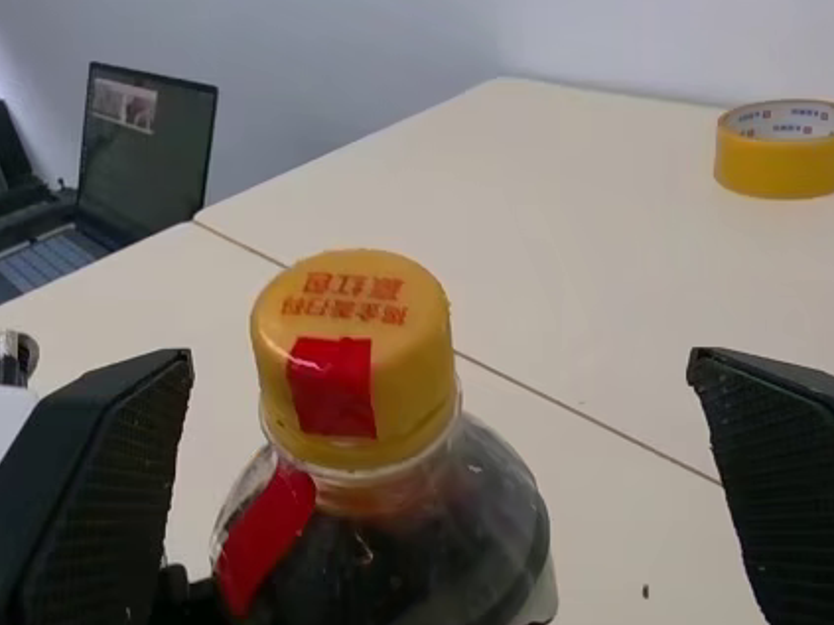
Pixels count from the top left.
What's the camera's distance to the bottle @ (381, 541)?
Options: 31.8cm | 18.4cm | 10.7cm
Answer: 10.7cm
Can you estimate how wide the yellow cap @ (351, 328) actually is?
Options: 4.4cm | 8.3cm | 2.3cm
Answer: 2.3cm
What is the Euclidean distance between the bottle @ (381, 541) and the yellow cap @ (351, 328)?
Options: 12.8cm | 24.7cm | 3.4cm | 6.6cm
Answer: 3.4cm
